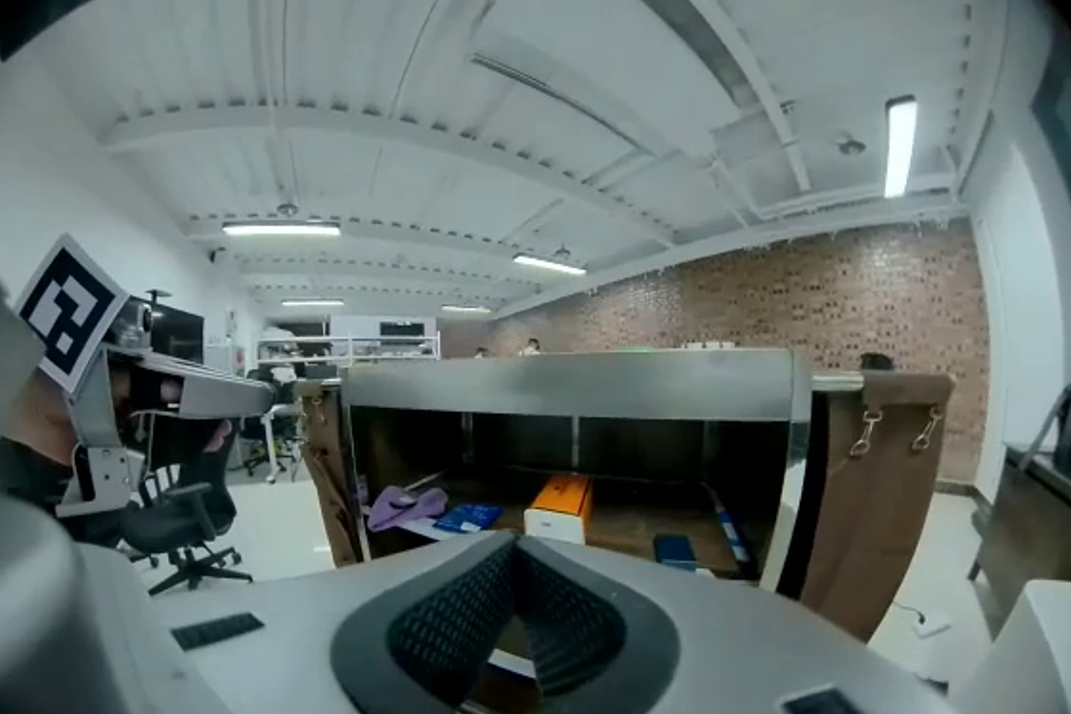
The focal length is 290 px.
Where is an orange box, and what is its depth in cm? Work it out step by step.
Location: (565, 506)
Endpoints: (530, 503), (590, 512)
Span in pixels = √((590 − 530)² + (512 − 503)²) = 61 px
Actual span ≈ 9.7 cm
Depth = focal length × actual span ÷ span in pixels = 290 × 9.7 ÷ 61 = 46.1 cm
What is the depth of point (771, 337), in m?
2.59
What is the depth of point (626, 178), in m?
2.33
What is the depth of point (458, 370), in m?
0.41
